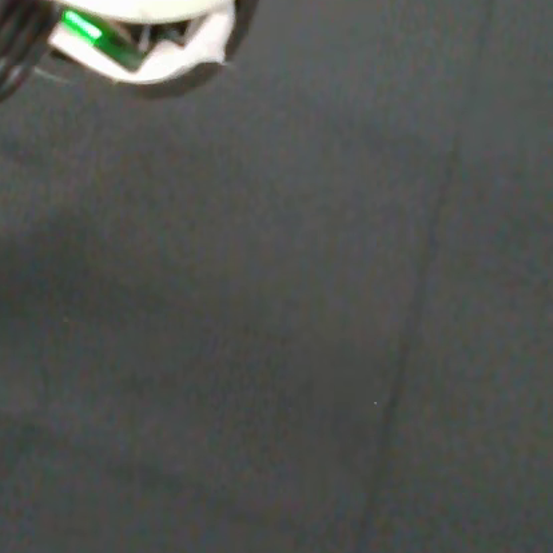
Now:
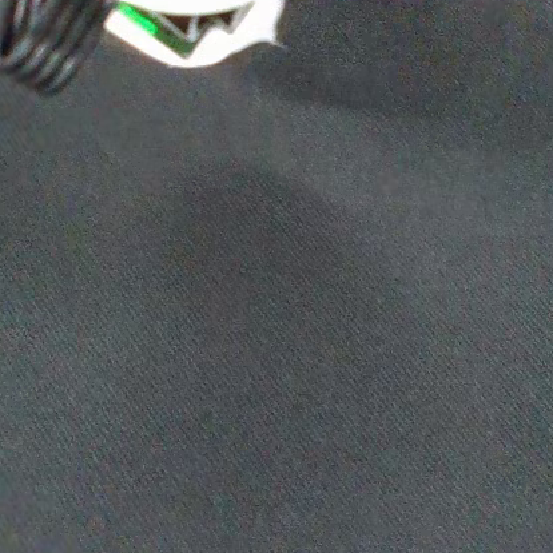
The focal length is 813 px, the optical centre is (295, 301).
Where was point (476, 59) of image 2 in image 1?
[301, 215]
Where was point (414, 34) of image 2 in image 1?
[274, 201]
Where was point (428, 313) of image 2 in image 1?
[275, 328]
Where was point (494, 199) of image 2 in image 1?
[307, 280]
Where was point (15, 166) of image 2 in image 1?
[84, 251]
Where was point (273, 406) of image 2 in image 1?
[204, 365]
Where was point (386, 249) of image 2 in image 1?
[257, 299]
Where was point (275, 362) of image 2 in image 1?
[205, 346]
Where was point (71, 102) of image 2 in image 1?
[111, 223]
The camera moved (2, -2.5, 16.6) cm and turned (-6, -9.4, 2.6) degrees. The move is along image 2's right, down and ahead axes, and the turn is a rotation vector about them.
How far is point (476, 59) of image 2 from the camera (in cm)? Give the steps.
Same point in image 1: (301, 215)
Lens distortion: small
Without the rotation = (301, 215) rotated by (6, 9.4, -2.6) degrees = (431, 122)
Shift in y = 122 − 59 = 63 px
Pixels from centre = 122 − 301 = -179 px
Depth = (focal length × move down − pixels from centre × move ahead) ÷ shift = (813 × (-2.5) − (-179) × 16.6) ÷ 63 = (-2032.5 − (-2971.4)) ÷ 63 = 938.9 ÷ 63 = 14.9 cm
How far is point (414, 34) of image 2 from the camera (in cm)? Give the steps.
Same point in image 1: (274, 201)
Lens distortion: small
Without the rotation = (274, 201) rotated by (6, 9.4, -2.6) degrees = (402, 110)
Shift in y = 110 − 34 = 76 px
Pixels from centre = 110 − 301 = -191 px
Depth = (focal length × move down − pixels from centre × move ahead) ÷ shift = (813 × (-2.5) − (-191) × 16.6) ÷ 76 = (-2032.5 − (-3170.6)) ÷ 76 = 1138.1 ÷ 76 = 15.0 cm
